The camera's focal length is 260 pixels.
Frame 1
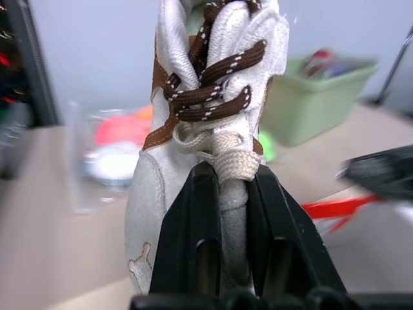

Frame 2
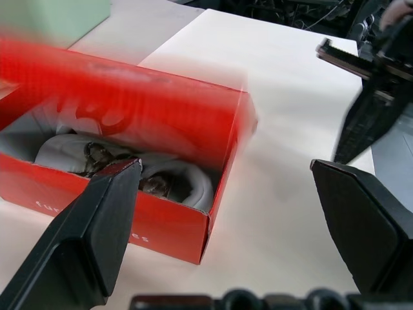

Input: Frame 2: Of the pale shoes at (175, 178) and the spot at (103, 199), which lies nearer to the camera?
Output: It's the spot at (103, 199).
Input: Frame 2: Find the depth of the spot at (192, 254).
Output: Maybe 7.6 inches.
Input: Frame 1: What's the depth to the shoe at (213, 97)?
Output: It's about 3.2 inches away.
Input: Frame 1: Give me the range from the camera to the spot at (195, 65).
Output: Its depth is about 3.5 inches.
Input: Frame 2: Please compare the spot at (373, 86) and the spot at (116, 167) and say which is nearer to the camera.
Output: the spot at (116, 167)
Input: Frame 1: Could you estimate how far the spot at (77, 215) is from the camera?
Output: Close to 12.9 inches.
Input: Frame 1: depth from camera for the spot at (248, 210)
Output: It's 2.9 inches away.
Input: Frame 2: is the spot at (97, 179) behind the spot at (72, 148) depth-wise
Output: no
